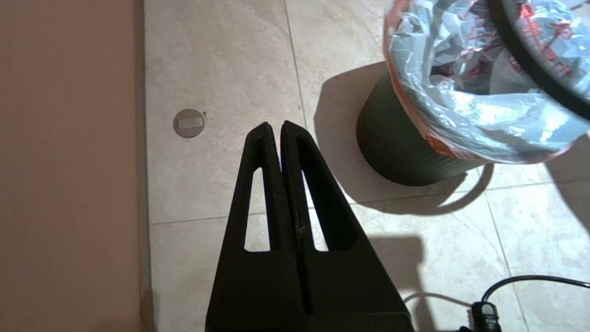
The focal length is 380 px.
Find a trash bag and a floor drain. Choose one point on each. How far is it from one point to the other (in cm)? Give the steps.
Trash bag: pixel (485, 116), depth ≈ 43.1 cm
Floor drain: pixel (188, 119), depth ≈ 73.1 cm
Offset in the image plane ≈ 37.9 cm
Depth offset = 73.1 - 43.1 = 30.0 cm
Straight-line distance = √(offset in the image plane² + depth offset²) = √(37.9² + 30.0²) = 48.3 cm
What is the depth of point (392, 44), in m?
0.457
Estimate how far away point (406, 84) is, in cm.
43.9
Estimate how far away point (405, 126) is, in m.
0.520
